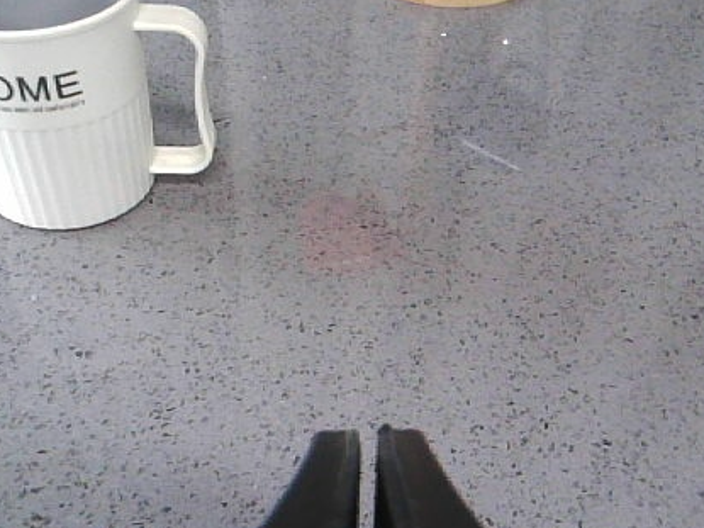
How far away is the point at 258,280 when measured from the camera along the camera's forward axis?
35.7 centimetres

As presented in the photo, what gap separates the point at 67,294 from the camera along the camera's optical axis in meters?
0.346

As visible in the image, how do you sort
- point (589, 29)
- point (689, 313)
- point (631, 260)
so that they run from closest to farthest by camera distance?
point (689, 313)
point (631, 260)
point (589, 29)

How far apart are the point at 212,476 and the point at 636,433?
0.155m

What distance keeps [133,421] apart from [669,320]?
22.0cm

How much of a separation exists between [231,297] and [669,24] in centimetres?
35.8

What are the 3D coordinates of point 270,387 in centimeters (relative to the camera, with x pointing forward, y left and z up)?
(31.6, 3.1, -4.7)

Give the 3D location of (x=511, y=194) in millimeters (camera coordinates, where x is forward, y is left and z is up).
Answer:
(407, -78, 34)

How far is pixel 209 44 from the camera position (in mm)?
494

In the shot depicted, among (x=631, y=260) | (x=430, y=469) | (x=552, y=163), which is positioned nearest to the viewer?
(x=430, y=469)

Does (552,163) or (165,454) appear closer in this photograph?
(165,454)

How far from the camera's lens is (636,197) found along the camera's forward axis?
1.342ft

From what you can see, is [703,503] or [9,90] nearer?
[703,503]

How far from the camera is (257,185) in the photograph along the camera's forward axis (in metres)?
0.403

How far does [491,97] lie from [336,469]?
15.60 inches

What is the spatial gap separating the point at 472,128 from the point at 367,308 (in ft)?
0.477

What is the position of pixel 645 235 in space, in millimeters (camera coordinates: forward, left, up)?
(389, -137, 13)

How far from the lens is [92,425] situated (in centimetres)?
30.1

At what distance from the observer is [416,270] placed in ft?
1.199

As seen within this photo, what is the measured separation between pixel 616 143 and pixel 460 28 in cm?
13.7

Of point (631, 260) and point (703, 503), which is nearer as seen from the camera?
point (703, 503)

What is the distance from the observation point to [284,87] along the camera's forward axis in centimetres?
46.5

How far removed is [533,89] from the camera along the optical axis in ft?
1.563
